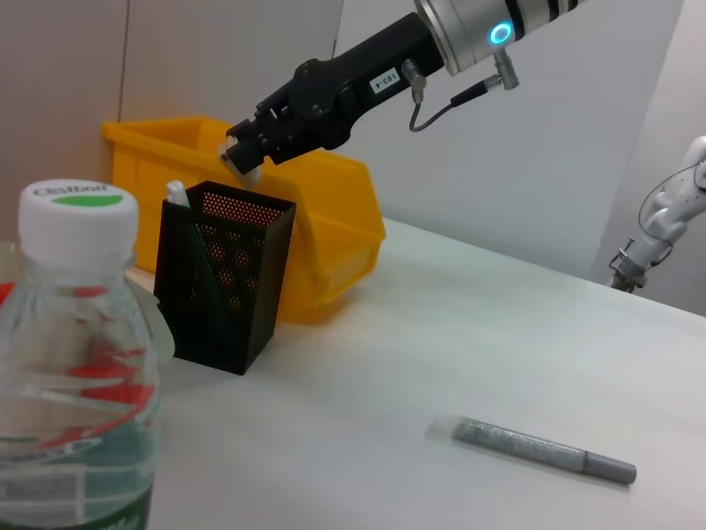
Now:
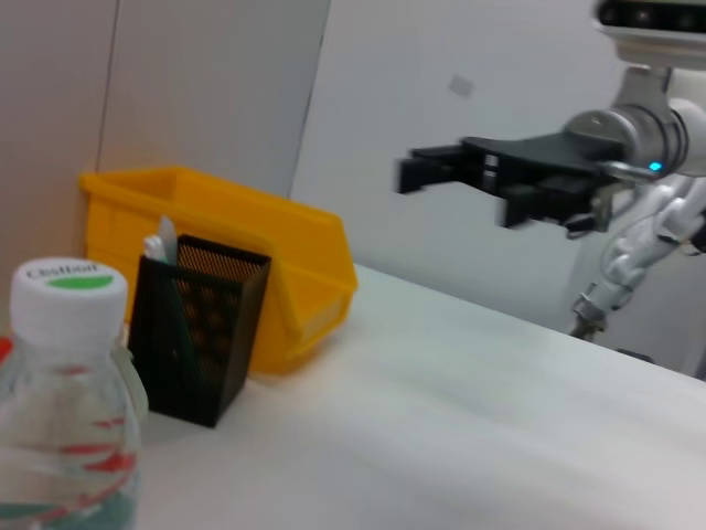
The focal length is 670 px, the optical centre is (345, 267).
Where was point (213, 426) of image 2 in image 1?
[242, 374]
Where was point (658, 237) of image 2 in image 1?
[698, 189]
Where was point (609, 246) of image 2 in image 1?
[648, 201]
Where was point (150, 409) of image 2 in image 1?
[177, 355]
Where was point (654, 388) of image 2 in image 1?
[695, 337]
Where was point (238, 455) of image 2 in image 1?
[267, 400]
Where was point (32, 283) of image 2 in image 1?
[38, 200]
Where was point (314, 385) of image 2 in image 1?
[343, 334]
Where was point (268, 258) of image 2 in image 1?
[292, 204]
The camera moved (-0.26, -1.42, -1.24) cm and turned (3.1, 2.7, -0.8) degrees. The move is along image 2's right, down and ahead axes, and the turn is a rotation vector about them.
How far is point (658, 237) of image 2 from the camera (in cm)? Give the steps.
Match in image 1: (698, 189)
Lens distortion: small
With the camera's turn undone = (698, 189) rotated by (-3.1, -2.7, 0.8) degrees = (658, 232)
Parallax in y = 232 − 237 = -5 px, too small to triangulate
Depth by eye ≈ 194.4 cm
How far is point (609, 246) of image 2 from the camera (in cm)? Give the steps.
Match in image 1: (648, 201)
Lens distortion: small
With the camera's turn undone = (648, 201) rotated by (-3.1, -2.7, 0.8) degrees = (610, 242)
Parallax in y = 242 − 246 = -4 px, too small to triangulate
Depth by eye ≈ 215.7 cm
